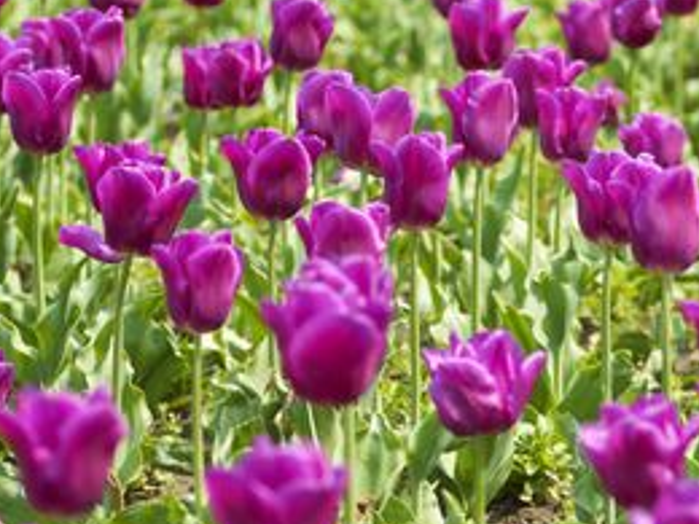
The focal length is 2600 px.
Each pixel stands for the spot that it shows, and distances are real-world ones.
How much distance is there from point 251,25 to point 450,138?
195 centimetres

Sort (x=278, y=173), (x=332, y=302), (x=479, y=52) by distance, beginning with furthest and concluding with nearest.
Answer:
(x=479, y=52), (x=278, y=173), (x=332, y=302)

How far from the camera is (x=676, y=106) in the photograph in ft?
25.3

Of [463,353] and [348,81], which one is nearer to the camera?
[463,353]

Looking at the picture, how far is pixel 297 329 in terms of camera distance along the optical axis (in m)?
3.29

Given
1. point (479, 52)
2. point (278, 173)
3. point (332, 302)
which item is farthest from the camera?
point (479, 52)

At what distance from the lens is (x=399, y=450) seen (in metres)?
4.47

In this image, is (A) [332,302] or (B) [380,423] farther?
(B) [380,423]

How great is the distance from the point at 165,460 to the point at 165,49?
3.28 metres

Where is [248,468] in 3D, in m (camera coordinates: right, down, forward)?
(-0.11, 0.24, 3.05)

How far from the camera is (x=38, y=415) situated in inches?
123

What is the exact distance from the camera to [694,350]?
5847 mm

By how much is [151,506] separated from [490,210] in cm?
191

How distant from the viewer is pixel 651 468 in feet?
10.4

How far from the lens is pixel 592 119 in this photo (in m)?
4.90

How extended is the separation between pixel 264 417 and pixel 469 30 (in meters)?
1.23

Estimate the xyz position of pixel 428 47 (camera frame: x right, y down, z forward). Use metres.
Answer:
(0.25, -0.67, 8.20)

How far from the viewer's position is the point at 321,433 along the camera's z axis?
441 cm

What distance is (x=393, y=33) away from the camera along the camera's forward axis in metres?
8.62

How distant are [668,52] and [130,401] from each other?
4.14 m

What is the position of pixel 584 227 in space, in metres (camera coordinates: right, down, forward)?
(0.39, -0.06, 4.38)

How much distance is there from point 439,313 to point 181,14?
12.8 ft
